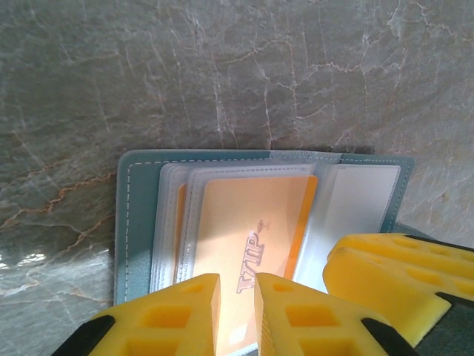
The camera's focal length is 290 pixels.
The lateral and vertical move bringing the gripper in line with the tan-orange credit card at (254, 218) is 0.3 inches right and 0.3 inches up.
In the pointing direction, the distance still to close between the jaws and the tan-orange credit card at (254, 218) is 1.0 inches.
